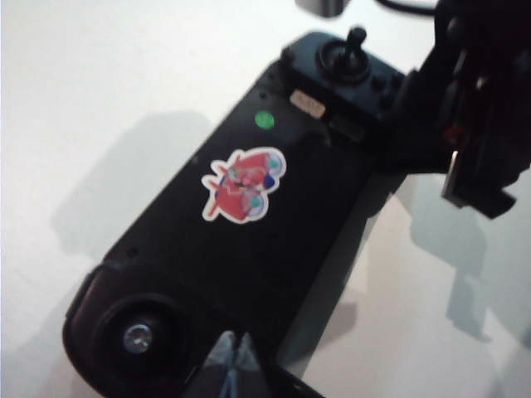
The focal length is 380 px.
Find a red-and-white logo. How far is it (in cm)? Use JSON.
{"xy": [242, 185], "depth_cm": 17.9}
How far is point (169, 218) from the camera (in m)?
0.166
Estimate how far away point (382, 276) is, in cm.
20.9
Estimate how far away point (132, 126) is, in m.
0.207
